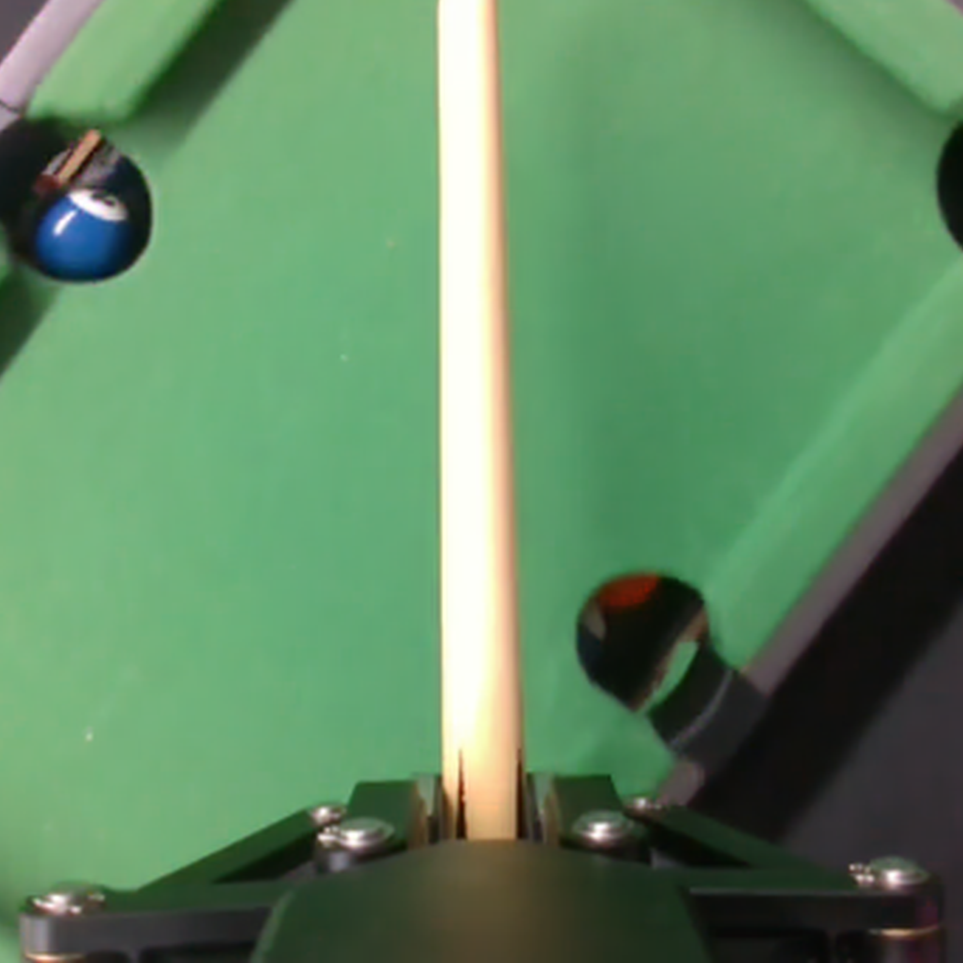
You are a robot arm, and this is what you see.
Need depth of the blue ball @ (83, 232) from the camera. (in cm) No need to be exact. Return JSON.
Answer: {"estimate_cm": 31}
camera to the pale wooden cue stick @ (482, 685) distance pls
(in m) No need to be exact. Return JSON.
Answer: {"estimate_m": 0.18}
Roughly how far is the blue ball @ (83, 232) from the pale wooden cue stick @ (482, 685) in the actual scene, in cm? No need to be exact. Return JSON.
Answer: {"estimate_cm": 19}
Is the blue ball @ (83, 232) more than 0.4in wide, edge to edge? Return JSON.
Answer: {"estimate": true}
